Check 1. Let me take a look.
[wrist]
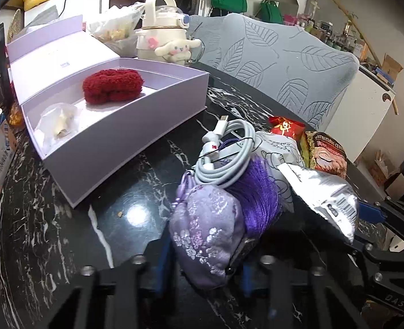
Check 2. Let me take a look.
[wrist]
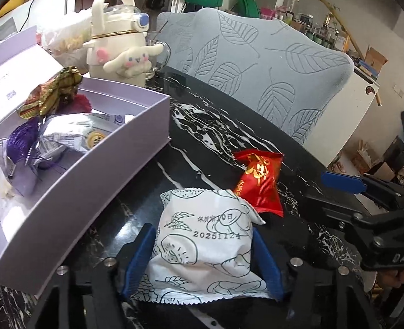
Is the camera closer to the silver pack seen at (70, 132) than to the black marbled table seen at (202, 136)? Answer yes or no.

yes

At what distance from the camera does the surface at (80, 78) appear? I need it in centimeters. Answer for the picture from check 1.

23.8 cm

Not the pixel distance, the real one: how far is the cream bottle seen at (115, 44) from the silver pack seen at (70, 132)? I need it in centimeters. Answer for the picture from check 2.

14.1 cm

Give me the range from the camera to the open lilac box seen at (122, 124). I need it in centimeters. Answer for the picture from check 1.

14.0 cm

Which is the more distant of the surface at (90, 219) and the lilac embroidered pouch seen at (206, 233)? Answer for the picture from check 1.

the surface at (90, 219)

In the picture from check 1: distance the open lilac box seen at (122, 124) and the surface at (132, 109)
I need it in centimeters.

1.6 cm

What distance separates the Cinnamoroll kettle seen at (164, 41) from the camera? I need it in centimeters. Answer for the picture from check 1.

24.5 cm

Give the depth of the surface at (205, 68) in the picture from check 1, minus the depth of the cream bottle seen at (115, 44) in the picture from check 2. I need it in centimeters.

25.8 cm

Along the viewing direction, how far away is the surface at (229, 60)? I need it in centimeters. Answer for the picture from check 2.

39.3 cm

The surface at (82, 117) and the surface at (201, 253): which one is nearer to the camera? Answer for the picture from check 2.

the surface at (201, 253)

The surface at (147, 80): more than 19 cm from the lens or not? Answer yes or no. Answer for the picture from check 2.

yes

